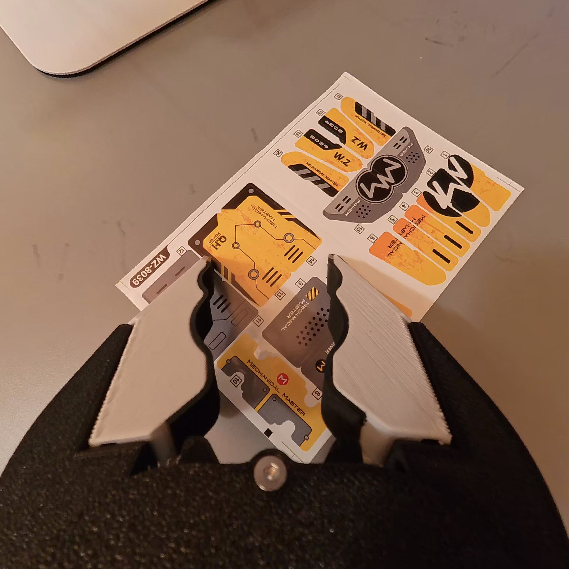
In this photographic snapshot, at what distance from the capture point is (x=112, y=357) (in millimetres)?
77

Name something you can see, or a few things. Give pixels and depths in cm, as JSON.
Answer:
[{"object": "white sticker sheet", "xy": [368, 183], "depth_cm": 17.1}, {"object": "grey table", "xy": [114, 167], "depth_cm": 16.8}]

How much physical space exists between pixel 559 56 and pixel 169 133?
0.845 ft

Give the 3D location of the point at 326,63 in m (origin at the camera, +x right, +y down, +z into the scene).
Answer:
(0.027, -0.145, 0.194)

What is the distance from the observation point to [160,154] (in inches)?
6.77

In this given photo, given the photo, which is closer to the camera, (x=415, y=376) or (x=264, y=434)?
(x=415, y=376)

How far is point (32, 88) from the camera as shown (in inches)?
7.16

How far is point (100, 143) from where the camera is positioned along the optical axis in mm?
172

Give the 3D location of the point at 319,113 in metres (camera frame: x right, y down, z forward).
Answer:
(0.021, -0.106, 0.183)

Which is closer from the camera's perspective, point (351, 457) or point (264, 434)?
point (351, 457)

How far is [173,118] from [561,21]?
27.0cm

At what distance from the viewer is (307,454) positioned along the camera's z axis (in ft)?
0.429

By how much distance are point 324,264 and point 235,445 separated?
0.099m

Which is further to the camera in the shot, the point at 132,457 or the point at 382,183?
the point at 382,183

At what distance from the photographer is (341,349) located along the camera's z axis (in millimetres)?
83

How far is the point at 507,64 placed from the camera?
19.7 cm

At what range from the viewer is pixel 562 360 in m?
0.146

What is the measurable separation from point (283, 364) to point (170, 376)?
2.98 inches
